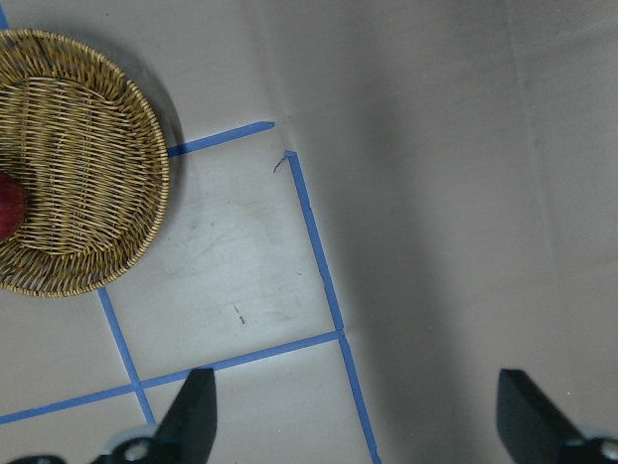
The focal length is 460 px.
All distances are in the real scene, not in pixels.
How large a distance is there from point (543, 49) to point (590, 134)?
0.325 ft

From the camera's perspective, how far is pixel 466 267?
488 mm

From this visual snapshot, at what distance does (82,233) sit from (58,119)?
0.116m

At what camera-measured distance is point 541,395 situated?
128 millimetres

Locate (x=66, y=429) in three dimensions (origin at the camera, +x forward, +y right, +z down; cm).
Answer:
(52.1, -27.5, 22.4)

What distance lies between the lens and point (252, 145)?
1.521ft

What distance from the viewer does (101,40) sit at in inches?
17.48

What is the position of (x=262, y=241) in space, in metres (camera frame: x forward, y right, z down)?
(0.482, -0.048, 0.010)

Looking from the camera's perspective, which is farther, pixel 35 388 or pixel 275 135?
pixel 35 388

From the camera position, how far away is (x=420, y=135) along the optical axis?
18.21 inches

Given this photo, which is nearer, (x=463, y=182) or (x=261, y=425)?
(x=463, y=182)

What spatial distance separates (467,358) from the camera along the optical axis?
507 mm

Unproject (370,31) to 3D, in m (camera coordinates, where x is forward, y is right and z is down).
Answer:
(0.444, 0.059, -0.195)

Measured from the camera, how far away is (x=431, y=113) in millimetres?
459

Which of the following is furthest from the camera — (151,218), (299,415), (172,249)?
(299,415)

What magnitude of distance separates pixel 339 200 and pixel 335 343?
0.157 meters

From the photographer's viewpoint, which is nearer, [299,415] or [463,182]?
[463,182]

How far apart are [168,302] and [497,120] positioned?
390 millimetres

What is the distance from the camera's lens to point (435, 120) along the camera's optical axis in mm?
460

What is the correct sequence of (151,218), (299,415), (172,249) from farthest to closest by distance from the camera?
(299,415)
(172,249)
(151,218)

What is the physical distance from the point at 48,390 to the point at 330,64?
46.7 centimetres

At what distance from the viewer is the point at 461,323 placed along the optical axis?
50.0 centimetres

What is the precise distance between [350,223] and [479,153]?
0.149 meters
